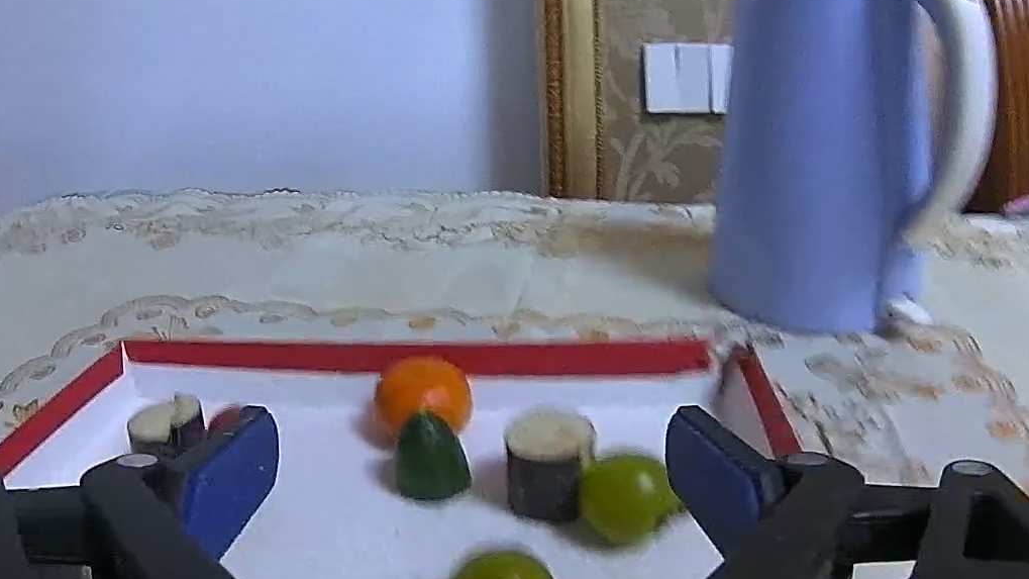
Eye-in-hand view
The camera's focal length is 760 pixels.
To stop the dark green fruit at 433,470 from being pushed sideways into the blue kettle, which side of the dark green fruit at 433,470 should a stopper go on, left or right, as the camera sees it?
Right.

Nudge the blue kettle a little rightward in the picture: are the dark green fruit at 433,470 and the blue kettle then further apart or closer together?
Further apart.

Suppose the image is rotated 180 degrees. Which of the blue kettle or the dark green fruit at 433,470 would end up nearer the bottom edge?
The blue kettle.

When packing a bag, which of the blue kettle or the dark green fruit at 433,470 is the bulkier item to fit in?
The blue kettle.

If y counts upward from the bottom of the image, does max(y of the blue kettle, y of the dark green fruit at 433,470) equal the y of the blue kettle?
Yes.

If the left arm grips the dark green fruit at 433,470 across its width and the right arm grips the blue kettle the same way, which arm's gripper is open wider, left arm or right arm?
Right arm.

